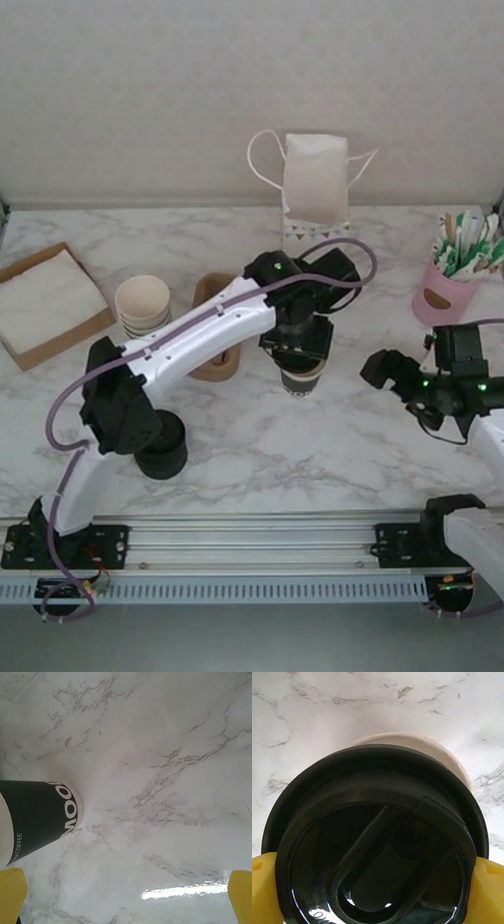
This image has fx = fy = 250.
Between pixel column 417, row 727 and pixel column 334, row 824, the one closer to the camera is pixel column 334, row 824.
distance from pixel column 417, row 727 to pixel column 334, row 824 is roughly 0.170m
From the lens, pixel column 413, row 715 is about 0.222m away.
In camera coordinates, pixel column 439, row 865 has a depth of 0.080m.
Pixel column 384, row 789 and pixel column 413, row 715 sit about 0.167m from each other.
Pixel column 384, row 789 appears at a camera distance of 0.074m.
Pixel column 359, row 900 sits 0.084m from the camera.
From the lens, pixel column 489, row 864 is about 0.086m away.
